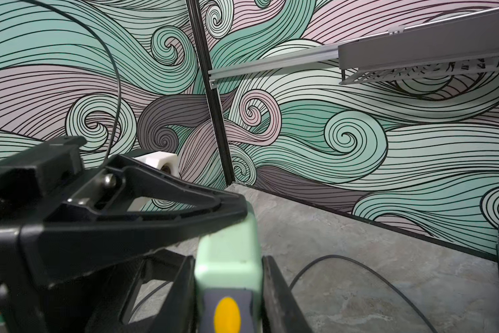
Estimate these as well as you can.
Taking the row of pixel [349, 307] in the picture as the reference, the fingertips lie above it.
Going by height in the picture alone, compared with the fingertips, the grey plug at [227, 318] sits lower.
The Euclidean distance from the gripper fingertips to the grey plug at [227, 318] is 1 in.
